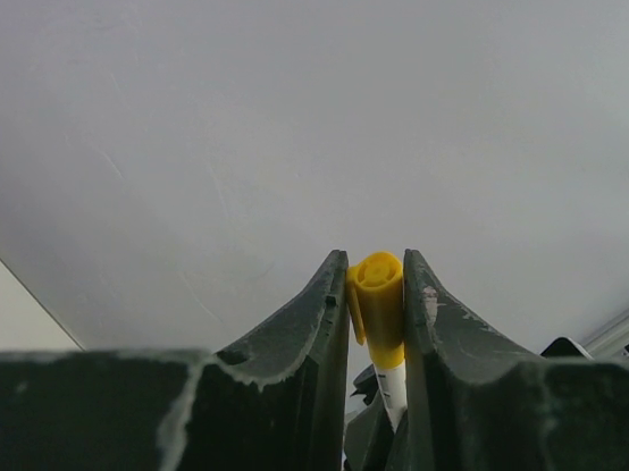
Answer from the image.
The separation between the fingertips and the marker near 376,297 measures 2.7 cm.
